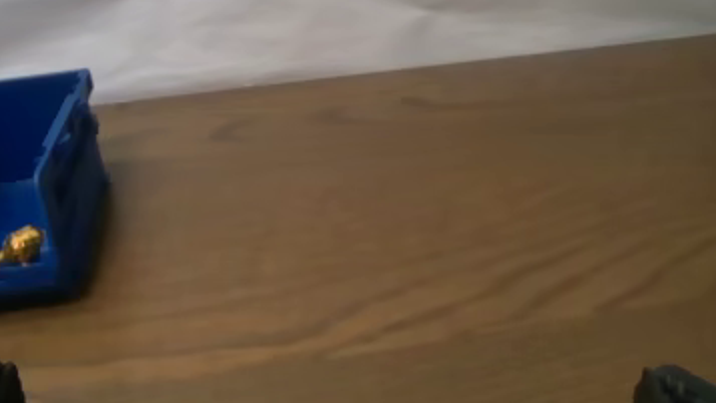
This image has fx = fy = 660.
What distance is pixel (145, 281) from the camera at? Looks like 37.9 centimeters.
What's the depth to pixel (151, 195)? The depth is 45.6 centimeters.
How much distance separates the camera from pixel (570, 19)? About 62.1 centimeters.
